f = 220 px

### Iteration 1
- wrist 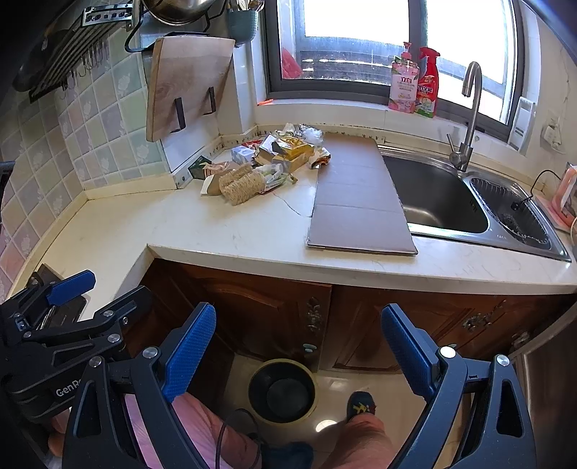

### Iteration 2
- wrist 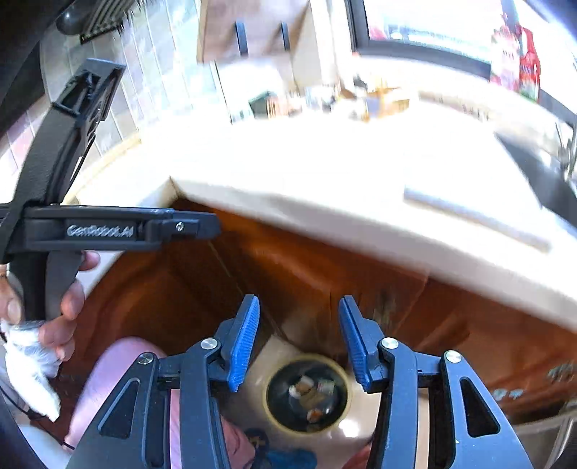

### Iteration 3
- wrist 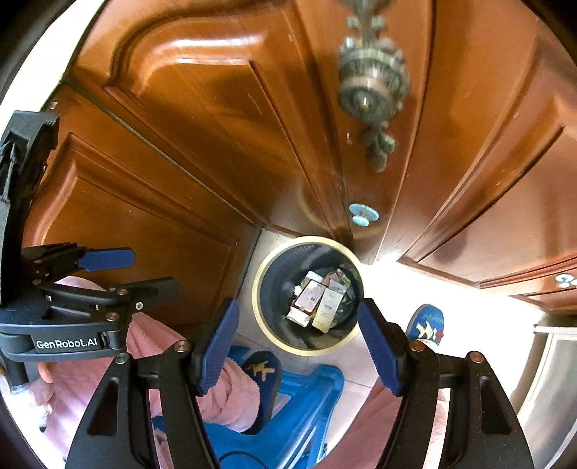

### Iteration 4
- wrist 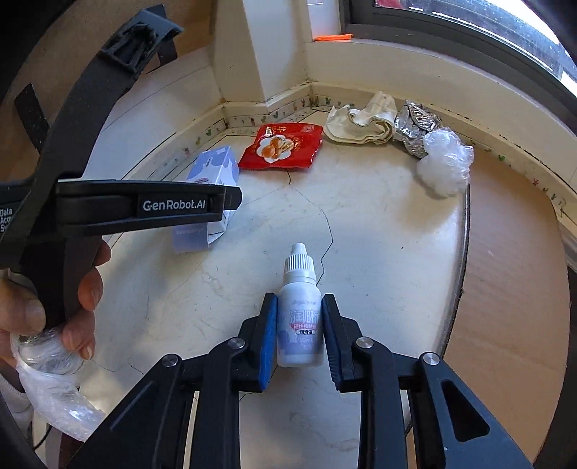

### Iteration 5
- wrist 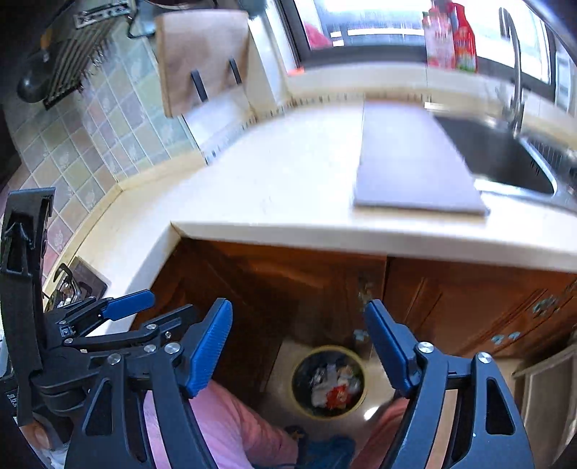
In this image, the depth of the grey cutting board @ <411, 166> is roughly 10.5 inches.
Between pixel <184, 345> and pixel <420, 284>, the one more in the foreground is pixel <184, 345>.
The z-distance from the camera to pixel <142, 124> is 15.6 inches.
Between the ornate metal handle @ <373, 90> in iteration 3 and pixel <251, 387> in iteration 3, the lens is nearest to the ornate metal handle @ <373, 90> in iteration 3.
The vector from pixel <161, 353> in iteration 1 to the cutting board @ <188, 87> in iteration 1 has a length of 20.1 inches.
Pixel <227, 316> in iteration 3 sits 3.9 inches from the camera.
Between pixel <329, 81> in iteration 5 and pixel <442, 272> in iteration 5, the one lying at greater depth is pixel <329, 81> in iteration 5.
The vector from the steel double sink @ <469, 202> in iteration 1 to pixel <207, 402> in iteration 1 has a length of 42.3 inches.
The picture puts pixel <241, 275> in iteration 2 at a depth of 17.4 inches.
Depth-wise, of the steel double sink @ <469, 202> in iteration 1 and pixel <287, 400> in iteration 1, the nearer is the steel double sink @ <469, 202> in iteration 1.
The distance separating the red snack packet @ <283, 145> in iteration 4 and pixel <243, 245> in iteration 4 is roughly 4.4 inches.
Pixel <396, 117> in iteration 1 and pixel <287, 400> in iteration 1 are 43.5 inches apart.
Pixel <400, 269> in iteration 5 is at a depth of 10.5 inches.
